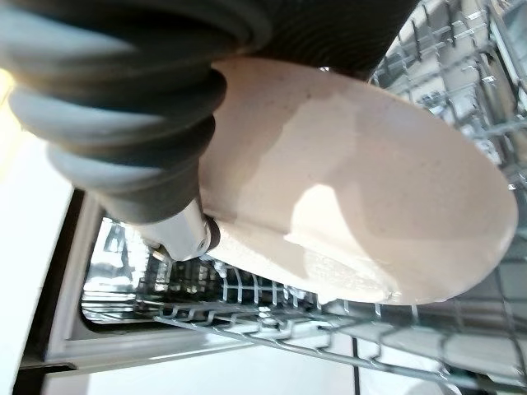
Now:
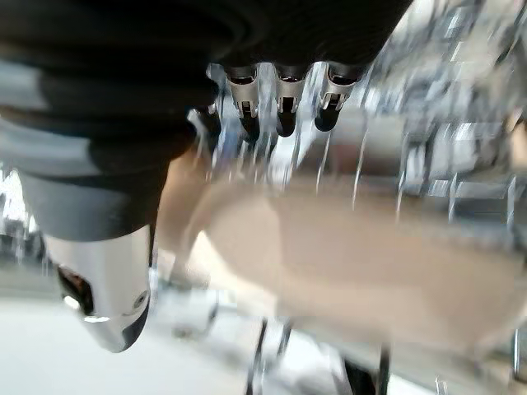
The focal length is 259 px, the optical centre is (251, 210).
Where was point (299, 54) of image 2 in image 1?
on the gripper
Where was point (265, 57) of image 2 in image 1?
on the gripper
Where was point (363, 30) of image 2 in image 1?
on the gripper
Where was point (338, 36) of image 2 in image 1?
on the gripper
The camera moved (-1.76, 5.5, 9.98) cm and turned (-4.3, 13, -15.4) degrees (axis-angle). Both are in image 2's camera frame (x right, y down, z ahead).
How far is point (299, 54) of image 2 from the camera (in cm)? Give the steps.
In image 1: it moves with the camera, so can't triangulate
Depth ~ 7.5 cm
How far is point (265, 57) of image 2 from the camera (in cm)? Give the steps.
In image 1: it moves with the camera, so can't triangulate
Depth ~ 7.5 cm
